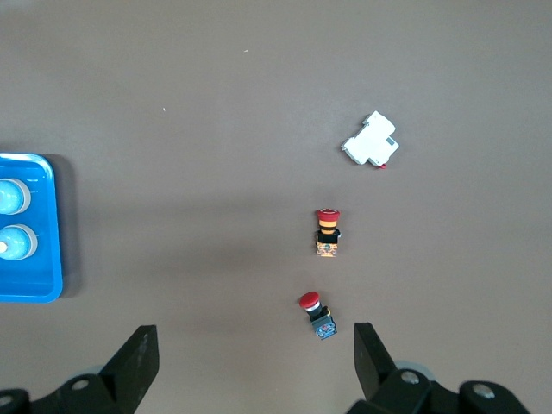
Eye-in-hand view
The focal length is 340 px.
Q: Tell me if point x=410, y=35 is nearer to the camera than 30 cm.
A: no
Q: Tell me if point x=15, y=29 is nearer to the camera than 27 cm.
A: no
Q: Tell me if point x=216, y=85 is nearer to the camera than 73 cm.
A: yes
Q: Tell me if point x=451, y=268 is nearer to the camera than 35 cm.
A: no
Q: Tell me if point x=190, y=393 is nearer to the camera than 30 cm.
A: no
